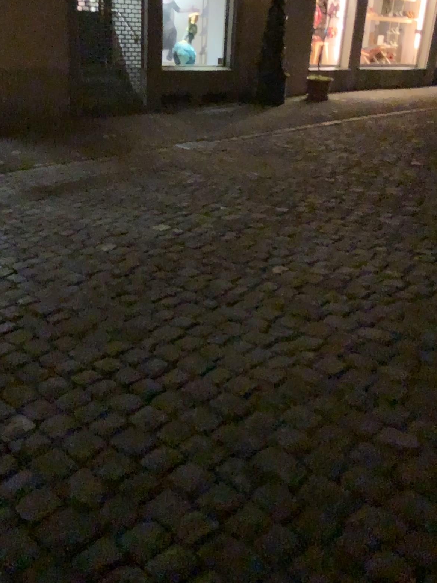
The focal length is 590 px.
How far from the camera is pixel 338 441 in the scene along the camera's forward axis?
209cm

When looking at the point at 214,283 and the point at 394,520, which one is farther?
the point at 214,283

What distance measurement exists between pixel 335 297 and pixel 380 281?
1.20 feet

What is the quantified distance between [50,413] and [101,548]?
71 cm

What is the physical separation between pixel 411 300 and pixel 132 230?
2.15 metres

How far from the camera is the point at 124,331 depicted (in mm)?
2890

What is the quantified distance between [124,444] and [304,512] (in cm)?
67

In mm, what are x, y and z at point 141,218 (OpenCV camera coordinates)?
(-614, -574, 4671)

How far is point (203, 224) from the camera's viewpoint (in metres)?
4.50

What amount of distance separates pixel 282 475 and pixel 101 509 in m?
0.57

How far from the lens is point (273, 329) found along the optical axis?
2.88 metres

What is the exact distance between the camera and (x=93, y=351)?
272 cm

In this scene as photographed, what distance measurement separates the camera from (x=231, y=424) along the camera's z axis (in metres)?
2.20

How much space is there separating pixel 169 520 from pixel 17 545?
1.43ft

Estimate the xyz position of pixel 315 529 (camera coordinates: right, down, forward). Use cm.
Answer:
(28, 67, 173)

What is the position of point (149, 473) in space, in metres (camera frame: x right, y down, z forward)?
(-0.23, 0.59, 1.98)

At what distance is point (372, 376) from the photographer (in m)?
2.48

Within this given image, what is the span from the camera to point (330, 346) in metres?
2.72

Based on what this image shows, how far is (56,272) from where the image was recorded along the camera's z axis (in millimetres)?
3667
